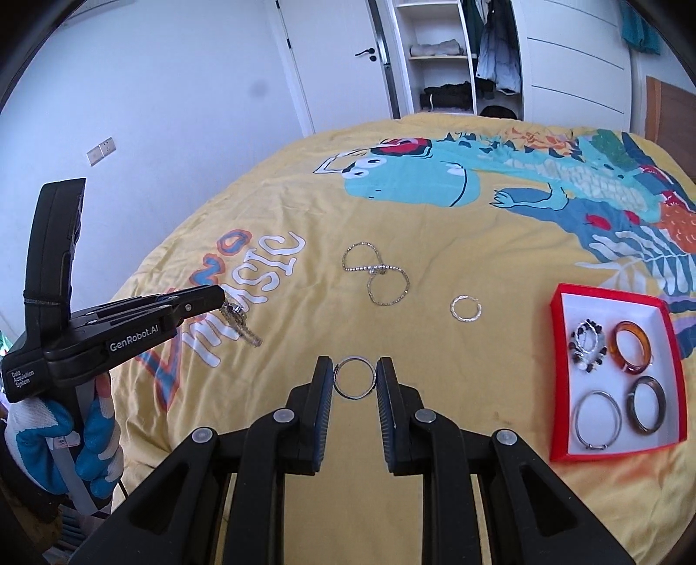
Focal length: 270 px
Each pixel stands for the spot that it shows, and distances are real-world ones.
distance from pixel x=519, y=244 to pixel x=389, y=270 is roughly 21 cm
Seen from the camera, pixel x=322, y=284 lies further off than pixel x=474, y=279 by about 6 cm.
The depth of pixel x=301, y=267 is 43 cm.
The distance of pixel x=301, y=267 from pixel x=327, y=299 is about 9 cm.
